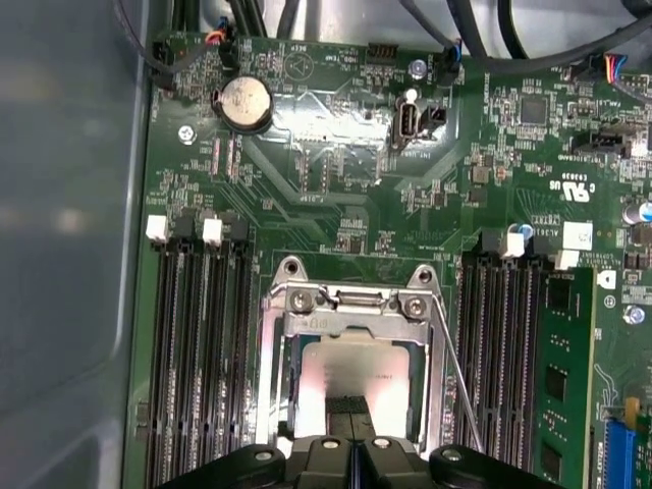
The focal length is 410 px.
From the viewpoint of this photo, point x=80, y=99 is 12 centimetres away.
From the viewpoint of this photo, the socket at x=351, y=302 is 16 centimetres away.
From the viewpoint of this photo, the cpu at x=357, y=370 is 16 centimetres away.
